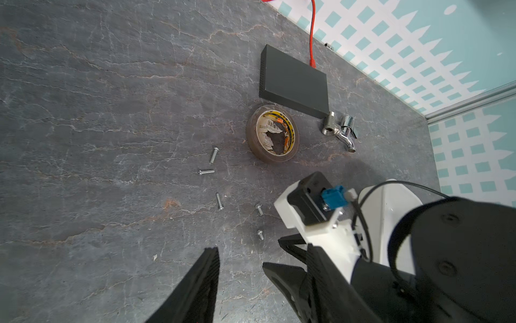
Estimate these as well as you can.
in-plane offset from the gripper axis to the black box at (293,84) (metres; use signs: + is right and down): (0.066, -0.046)
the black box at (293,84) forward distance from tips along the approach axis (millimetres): 317
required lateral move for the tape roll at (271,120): right
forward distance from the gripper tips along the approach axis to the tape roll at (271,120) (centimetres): 26.4
